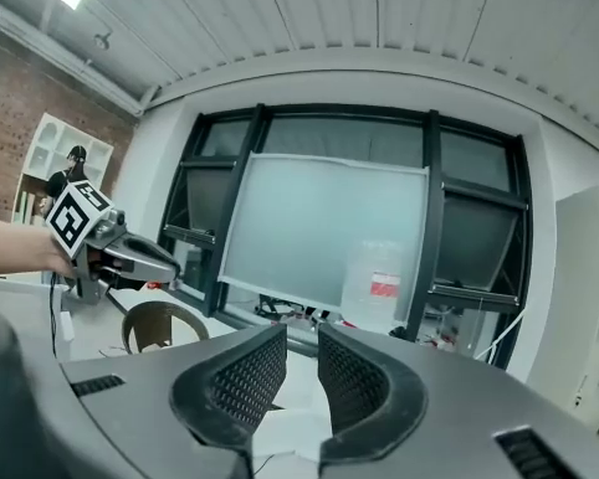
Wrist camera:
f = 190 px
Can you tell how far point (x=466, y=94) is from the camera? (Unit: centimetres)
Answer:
86.9 cm
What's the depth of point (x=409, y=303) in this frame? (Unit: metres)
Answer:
1.203 m
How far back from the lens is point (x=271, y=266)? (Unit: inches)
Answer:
60.2 in
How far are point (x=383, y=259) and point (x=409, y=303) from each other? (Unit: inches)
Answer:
28.7 in
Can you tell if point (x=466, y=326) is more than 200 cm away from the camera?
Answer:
no
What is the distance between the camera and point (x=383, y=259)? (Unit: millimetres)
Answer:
757 mm
